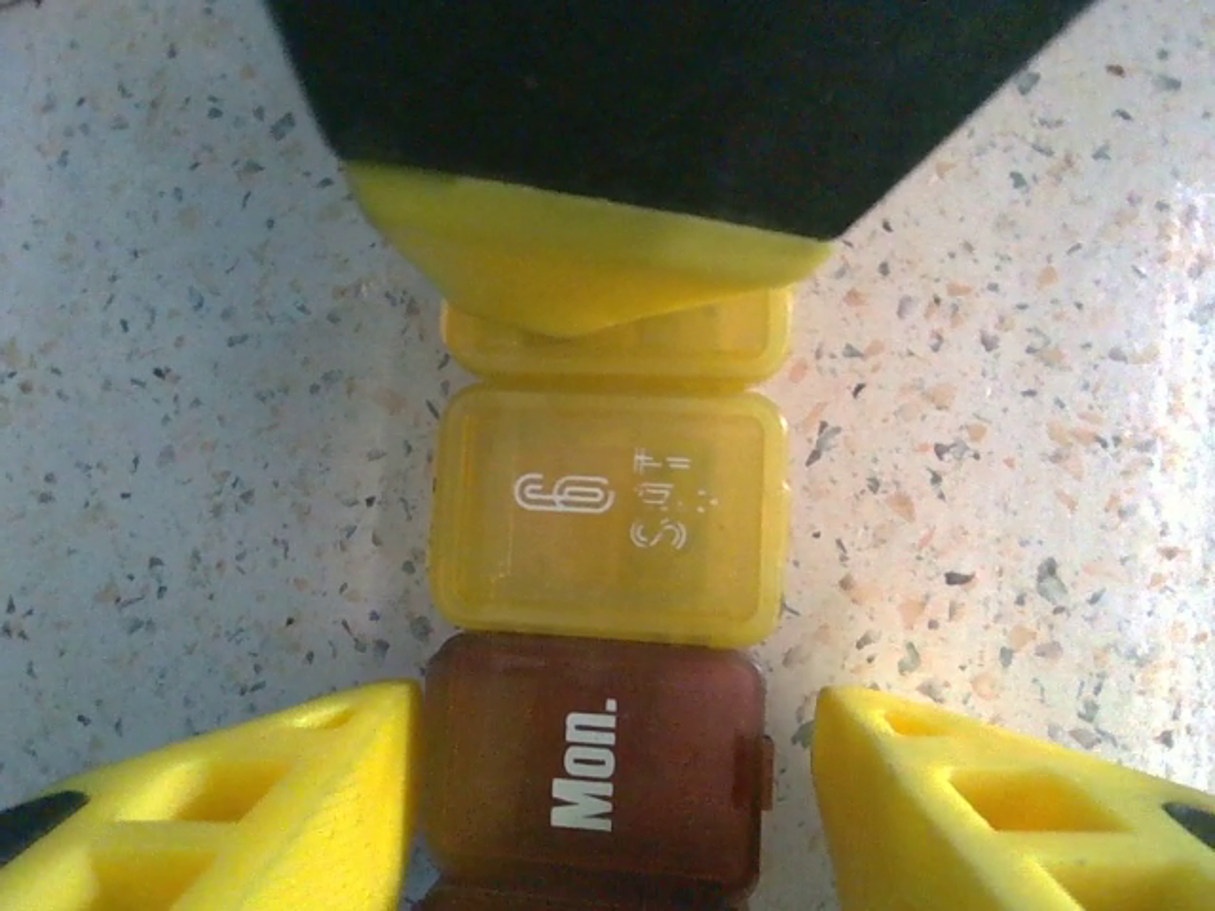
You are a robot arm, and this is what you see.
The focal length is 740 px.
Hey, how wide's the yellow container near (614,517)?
0.027 m.
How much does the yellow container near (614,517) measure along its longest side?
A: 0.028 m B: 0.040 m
B
